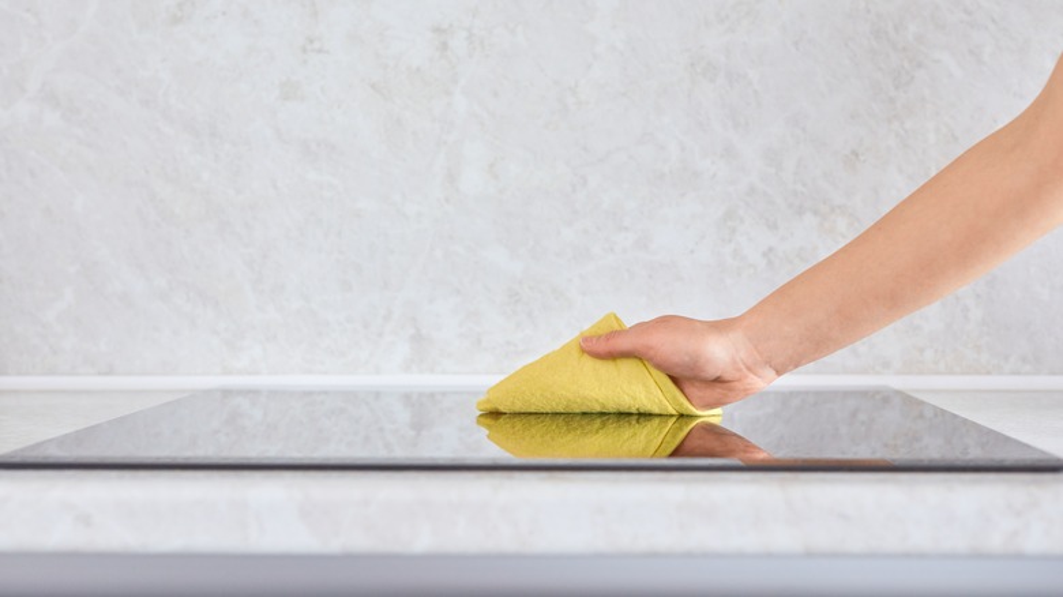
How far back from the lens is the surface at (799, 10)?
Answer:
around 1.49 metres
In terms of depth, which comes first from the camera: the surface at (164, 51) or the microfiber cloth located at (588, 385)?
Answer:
the microfiber cloth located at (588, 385)
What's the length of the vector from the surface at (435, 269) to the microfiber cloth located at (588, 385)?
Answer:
around 0.28 metres
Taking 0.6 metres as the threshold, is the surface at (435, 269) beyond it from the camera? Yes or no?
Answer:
yes
